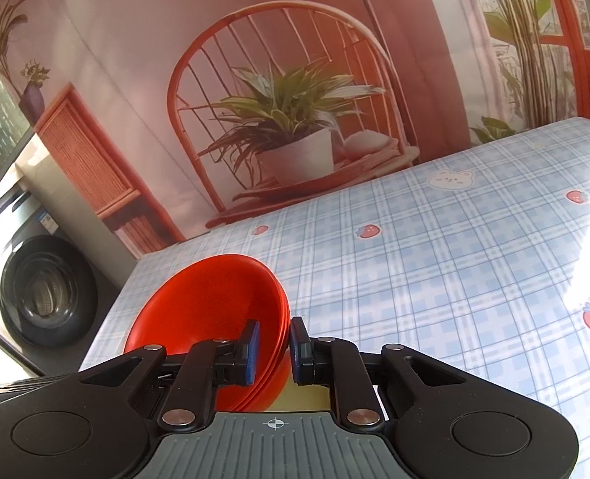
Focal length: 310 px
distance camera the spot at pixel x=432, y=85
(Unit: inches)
18.4 inches
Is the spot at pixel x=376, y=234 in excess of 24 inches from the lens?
no
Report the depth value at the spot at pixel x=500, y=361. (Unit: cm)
19.0 centimetres
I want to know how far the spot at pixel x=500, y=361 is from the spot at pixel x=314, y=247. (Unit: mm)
261 millimetres
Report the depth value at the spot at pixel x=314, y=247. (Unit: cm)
39.8 centimetres
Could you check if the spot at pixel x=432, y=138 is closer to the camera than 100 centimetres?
yes
